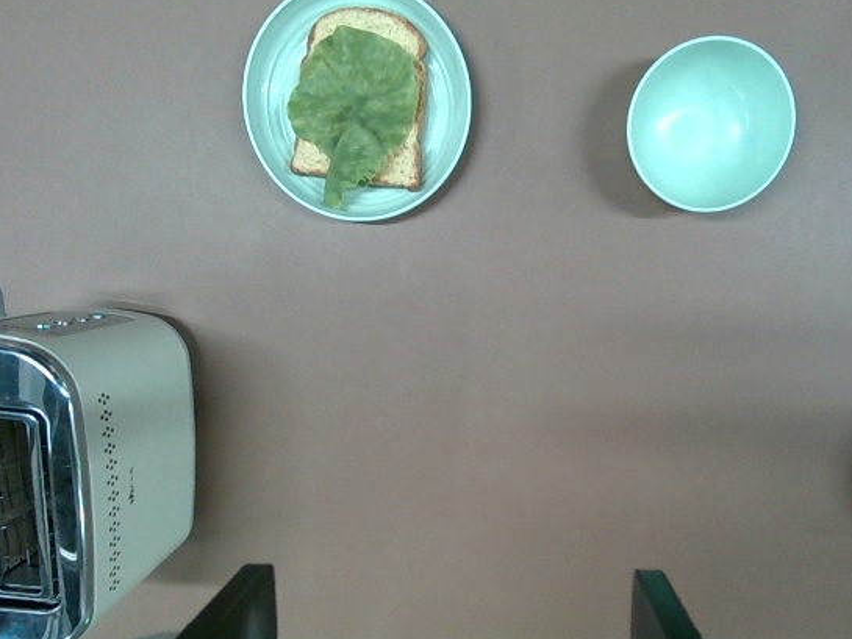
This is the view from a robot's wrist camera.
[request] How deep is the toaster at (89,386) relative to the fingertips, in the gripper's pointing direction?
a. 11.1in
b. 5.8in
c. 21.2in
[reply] a.
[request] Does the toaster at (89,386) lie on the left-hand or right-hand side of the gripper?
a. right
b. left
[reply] b.
